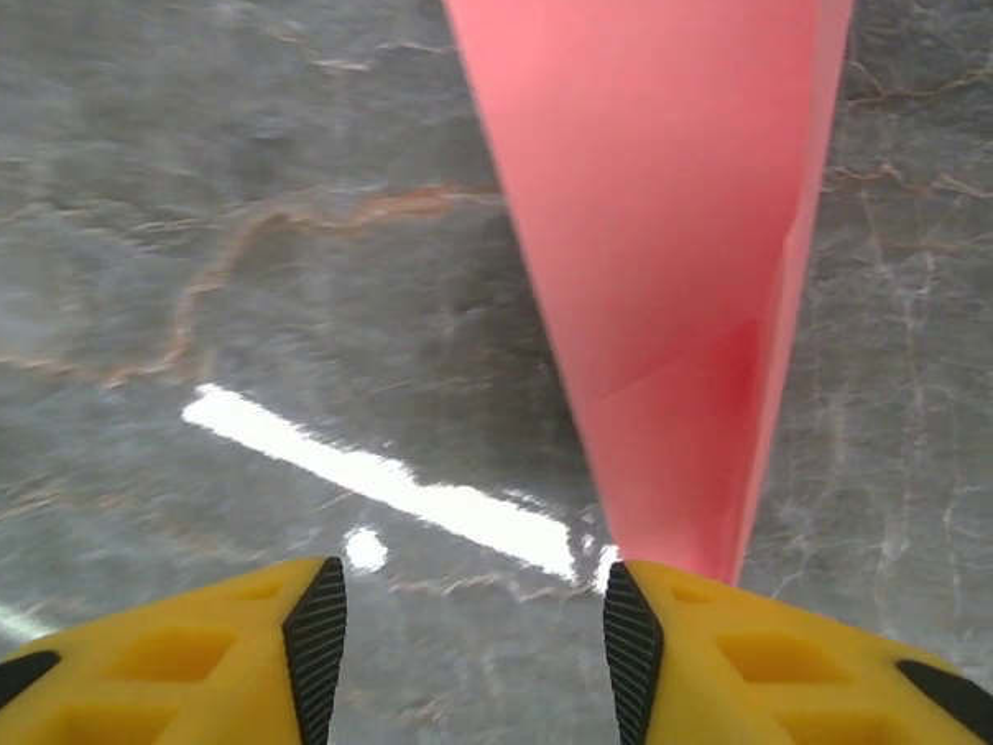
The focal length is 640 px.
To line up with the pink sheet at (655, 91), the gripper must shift right.
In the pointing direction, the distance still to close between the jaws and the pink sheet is 5.6 centimeters.
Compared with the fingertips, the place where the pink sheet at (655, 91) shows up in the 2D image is higher.
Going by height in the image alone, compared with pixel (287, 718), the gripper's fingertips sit higher.
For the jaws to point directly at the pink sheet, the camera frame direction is up.
